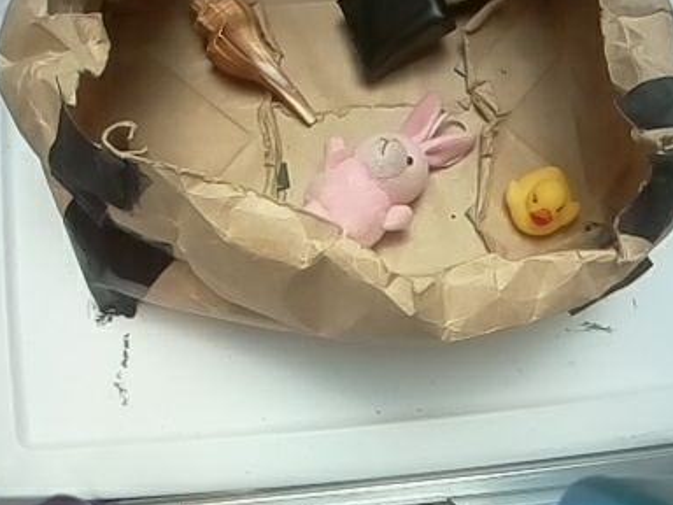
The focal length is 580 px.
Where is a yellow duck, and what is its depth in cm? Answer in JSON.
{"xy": [540, 204], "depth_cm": 27.5}
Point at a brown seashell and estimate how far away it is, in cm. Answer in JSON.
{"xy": [242, 48], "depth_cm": 28.7}
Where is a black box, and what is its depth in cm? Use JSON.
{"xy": [396, 7], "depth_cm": 27.5}
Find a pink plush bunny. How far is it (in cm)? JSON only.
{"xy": [379, 179], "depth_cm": 27.1}
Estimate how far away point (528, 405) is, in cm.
29.1
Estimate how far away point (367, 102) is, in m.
0.305
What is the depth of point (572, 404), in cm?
29.0
